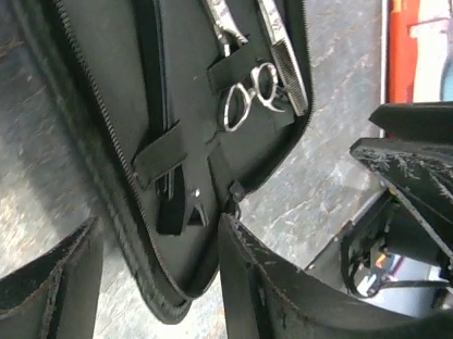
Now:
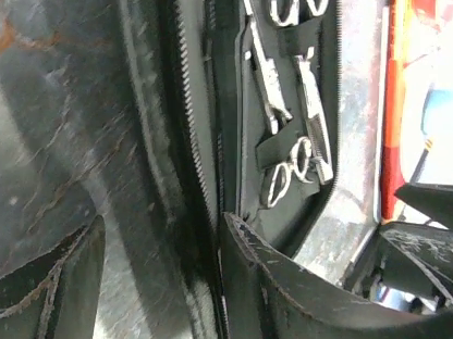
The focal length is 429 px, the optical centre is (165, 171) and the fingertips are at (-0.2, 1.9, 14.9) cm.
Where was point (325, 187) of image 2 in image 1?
[301, 118]
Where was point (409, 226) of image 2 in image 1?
[377, 141]
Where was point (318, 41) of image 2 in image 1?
out of view
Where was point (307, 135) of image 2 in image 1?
[273, 62]
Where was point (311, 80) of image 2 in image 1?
[270, 5]
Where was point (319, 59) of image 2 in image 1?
out of view
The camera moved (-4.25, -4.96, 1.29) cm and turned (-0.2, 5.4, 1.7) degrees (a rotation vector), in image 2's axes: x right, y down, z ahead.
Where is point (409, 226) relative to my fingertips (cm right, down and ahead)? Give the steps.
Same point in image 1: (377, 141)
Lens distortion: small
With the camera's turn undone = (377, 141) rotated by (0.2, -5.4, -1.7) degrees = (328, 135)
Parallax in y = 135 - 226 = -91 px
Pixels from centre = 135 - 171 = -36 px
Depth = (focal length · move down - pixels from centre · move ahead) / parallax = (429 · (-4.96) - (-36) · 1.29) / (-91) = (-2127.84 - (-46.44)) / (-91) = -2081.4 / (-91) = 22.9 cm
Right of the camera ≈ 13.2 cm
Down from the camera ≈ 3.0 cm
From the fingertips = (right, down, depth) - fingertips = (13.2, 3.0, 22.9) - (-0.2, 1.9, 14.9) = (13.4, 1.1, 8.0) cm
Would the fingertips close on that exact spot? no
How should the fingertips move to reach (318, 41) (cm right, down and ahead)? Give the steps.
Same point in image 1: out of view, so can't triangulate
Estimated depth ≈ 24.8 cm
Right of the camera = (x - centre x) · depth / focal length = (318 - 165) · 24.8 / 429 = 8.8 cm
Down from the camera = (y - centre y) · depth / focal length = (41 - 171) · 24.8 / 429 = -7.5 cm
From the fingertips = (right, down, depth) - fingertips = (8.8, -7.5, 24.8) - (-0.2, 1.9, 14.9) = (9.0, -9.4, 9.9) cm
Would the fingertips close on that exact spot? no
